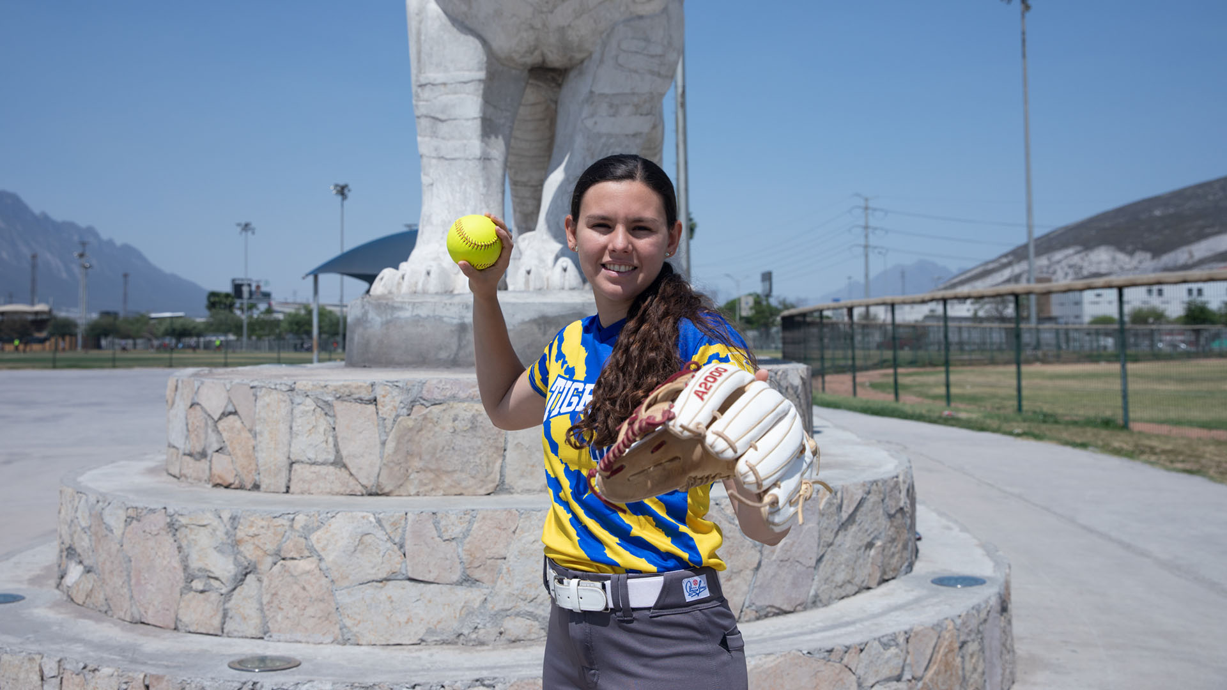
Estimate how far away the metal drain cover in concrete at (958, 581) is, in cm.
306.1
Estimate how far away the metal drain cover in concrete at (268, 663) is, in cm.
238.1
